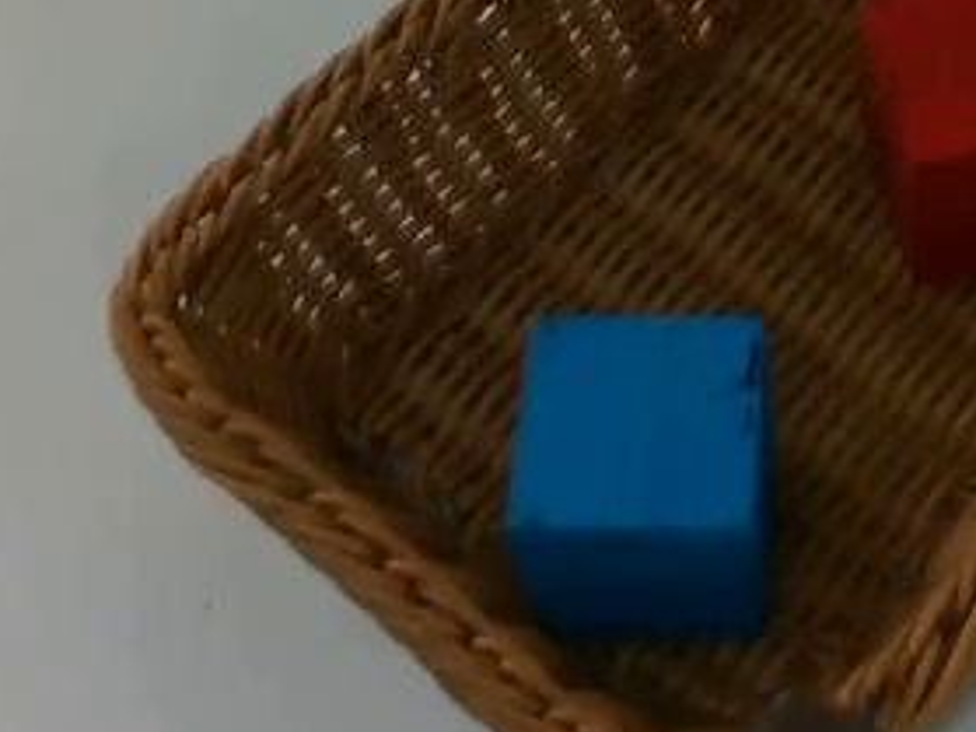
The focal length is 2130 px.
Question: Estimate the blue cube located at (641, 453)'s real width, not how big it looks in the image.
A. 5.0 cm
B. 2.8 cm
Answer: A. 5.0 cm

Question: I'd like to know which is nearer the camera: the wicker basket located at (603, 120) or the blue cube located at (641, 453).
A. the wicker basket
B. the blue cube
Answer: B. the blue cube

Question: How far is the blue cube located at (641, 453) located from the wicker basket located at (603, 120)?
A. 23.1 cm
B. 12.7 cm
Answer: B. 12.7 cm

